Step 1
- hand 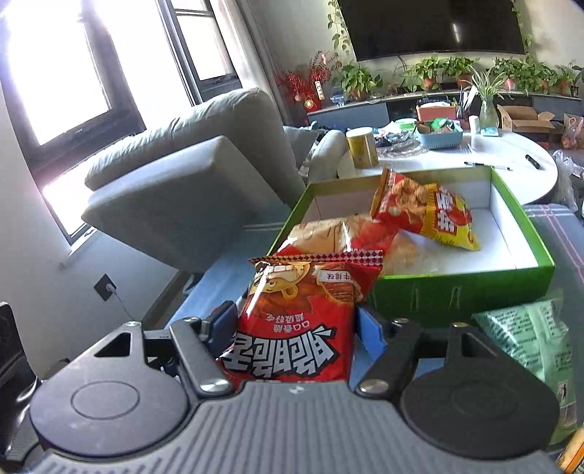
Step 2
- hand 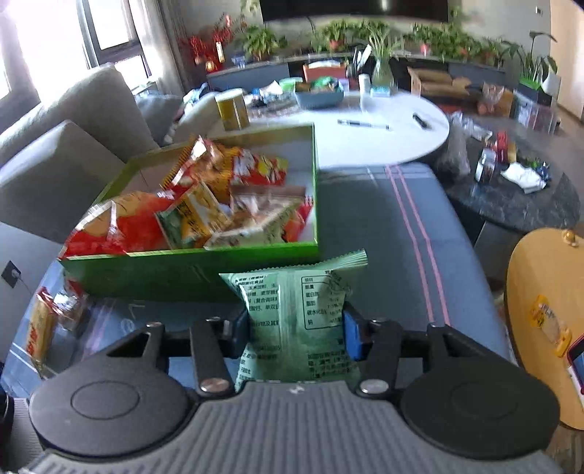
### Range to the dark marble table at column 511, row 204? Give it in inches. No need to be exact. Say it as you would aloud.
Eighteen inches

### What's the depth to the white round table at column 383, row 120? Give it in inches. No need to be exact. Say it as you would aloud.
Twenty-four inches

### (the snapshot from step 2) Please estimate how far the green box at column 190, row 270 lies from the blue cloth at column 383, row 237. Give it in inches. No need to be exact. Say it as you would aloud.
Six inches

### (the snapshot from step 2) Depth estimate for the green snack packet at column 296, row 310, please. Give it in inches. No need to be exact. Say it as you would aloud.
Four inches

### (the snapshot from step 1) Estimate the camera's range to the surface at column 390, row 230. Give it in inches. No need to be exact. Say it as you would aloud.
Ten inches

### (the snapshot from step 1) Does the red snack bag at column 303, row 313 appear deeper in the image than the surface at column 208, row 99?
Nope

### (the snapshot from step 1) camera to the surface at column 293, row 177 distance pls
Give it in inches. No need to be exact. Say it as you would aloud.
Twenty inches

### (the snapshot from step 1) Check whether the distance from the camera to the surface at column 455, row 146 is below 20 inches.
Nope

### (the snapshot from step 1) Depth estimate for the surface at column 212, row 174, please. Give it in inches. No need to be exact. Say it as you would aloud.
Fourteen inches

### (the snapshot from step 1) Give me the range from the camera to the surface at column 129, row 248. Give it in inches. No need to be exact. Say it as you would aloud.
Thirty-six inches

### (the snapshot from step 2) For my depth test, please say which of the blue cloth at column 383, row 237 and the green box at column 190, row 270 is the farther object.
The blue cloth

